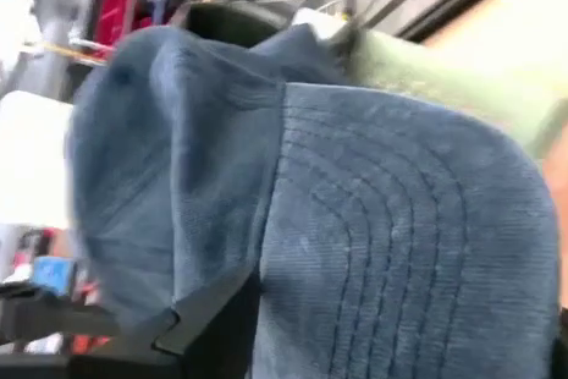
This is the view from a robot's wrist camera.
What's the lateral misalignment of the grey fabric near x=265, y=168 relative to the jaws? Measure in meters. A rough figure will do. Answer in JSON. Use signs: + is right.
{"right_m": -0.02}
